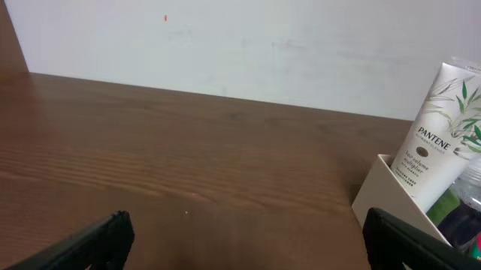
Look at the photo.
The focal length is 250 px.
The forward offset of the Pantene tube from the gripper's fingertips along the gripper's pointing direction is 124 mm.
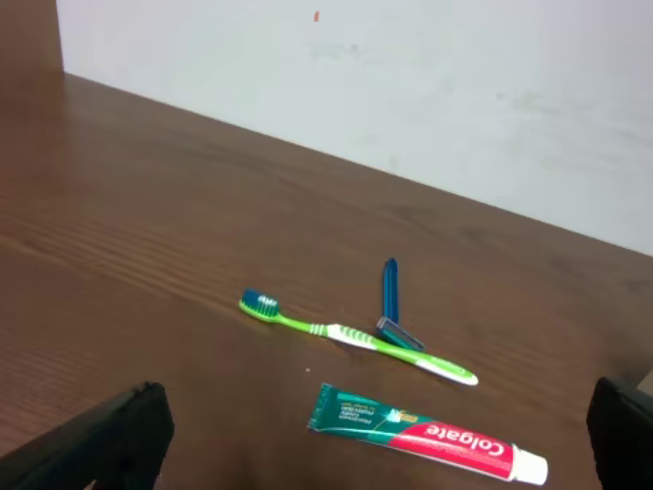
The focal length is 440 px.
The forward offset of the toothbrush near [259, 305] from the gripper's fingertips along the gripper's pointing direction is 205 mm.
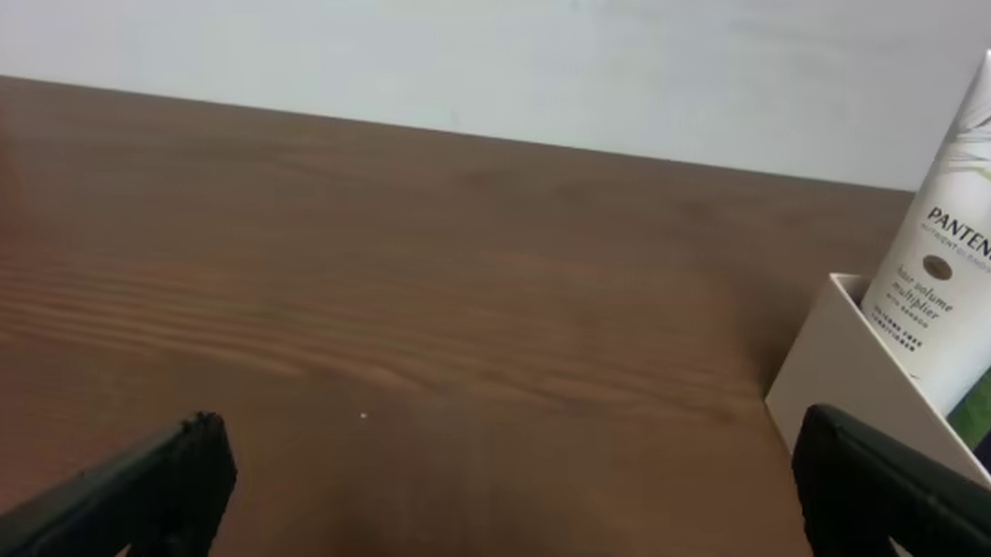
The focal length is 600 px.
The forward offset of the Pantene tube from the gripper's fingertips along the gripper's pointing direction is 124 mm.
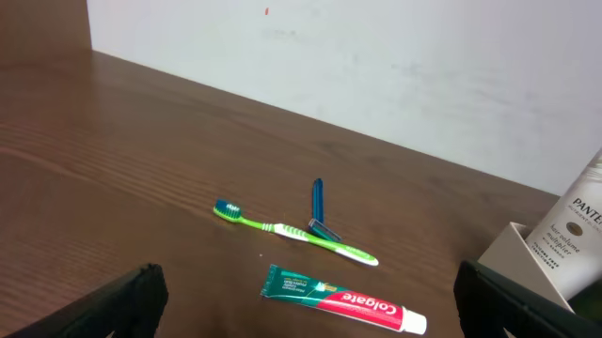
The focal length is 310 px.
The forward offset of the toothbrush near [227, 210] from the gripper's fingertips along the gripper's pointing direction is 205 mm.
